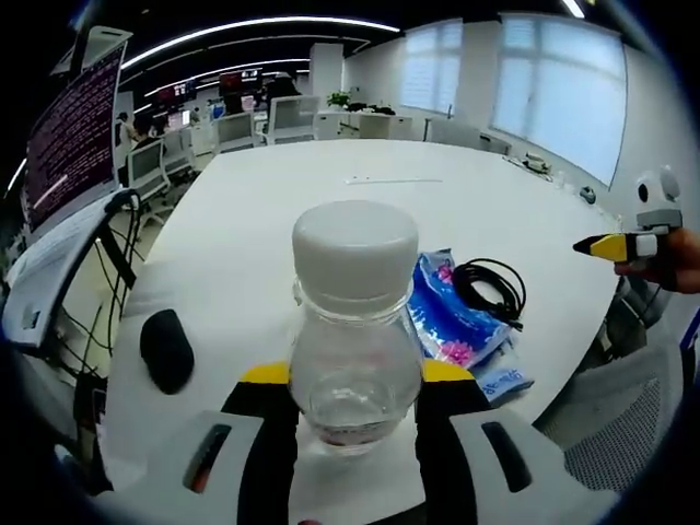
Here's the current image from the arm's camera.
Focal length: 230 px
**Pick the farther one: pixel (336, 438) or pixel (243, 164).
(1) pixel (243, 164) (2) pixel (336, 438)**
1

**How far off is pixel (371, 108) from whoever took this picture?
(1) 157.2 cm (2) 308.6 cm (3) 606.0 cm (4) 1189.9 cm**
2

**At what distance from the camera does pixel (400, 69) appear?
(1) 333.7 cm (2) 714.0 cm (3) 156.0 cm (4) 1527.7 cm**
1

